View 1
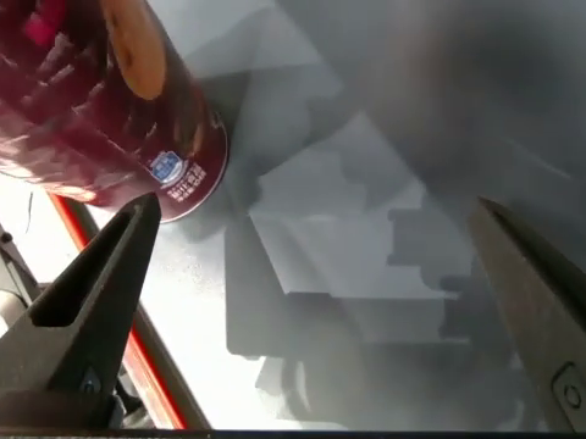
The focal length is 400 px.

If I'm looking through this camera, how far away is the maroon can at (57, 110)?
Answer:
Approx. 0.093 m.
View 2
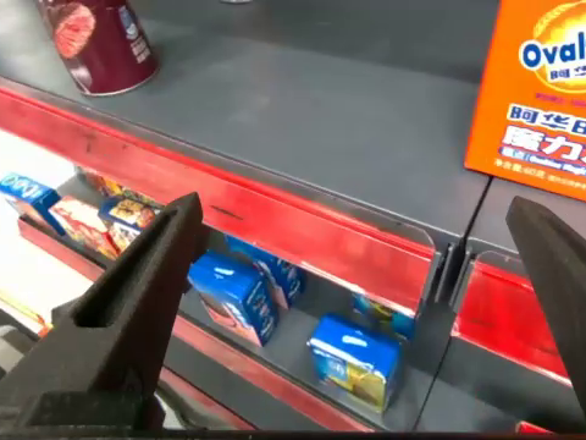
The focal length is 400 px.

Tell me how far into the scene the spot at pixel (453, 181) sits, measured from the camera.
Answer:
Approx. 0.206 m.
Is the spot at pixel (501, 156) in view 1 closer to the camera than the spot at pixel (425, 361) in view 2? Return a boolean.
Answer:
True
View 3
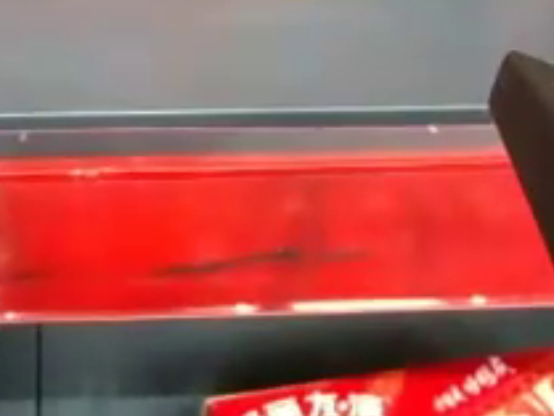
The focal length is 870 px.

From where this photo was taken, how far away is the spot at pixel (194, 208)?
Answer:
Approx. 0.188 m.
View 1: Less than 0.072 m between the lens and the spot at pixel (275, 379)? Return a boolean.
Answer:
False
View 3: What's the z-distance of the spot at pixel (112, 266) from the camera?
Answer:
Approx. 0.191 m.
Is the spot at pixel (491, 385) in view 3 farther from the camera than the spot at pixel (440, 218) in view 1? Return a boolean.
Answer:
True
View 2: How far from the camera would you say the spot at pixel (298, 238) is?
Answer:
Approx. 0.231 m.
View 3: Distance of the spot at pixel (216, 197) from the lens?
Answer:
Approx. 0.187 m.
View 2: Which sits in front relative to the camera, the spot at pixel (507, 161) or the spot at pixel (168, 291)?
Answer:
The spot at pixel (168, 291).
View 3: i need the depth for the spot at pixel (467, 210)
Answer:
Approx. 0.203 m.
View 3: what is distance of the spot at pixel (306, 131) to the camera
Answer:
Approx. 0.191 m.
